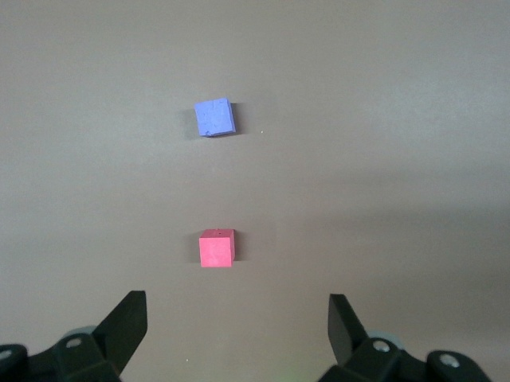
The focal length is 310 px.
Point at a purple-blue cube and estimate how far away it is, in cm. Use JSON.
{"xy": [215, 118], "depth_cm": 55.6}
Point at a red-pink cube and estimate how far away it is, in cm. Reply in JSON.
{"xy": [215, 242], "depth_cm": 59.3}
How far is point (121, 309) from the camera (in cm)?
12.9
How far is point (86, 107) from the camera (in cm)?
61.7
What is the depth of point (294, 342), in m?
0.680
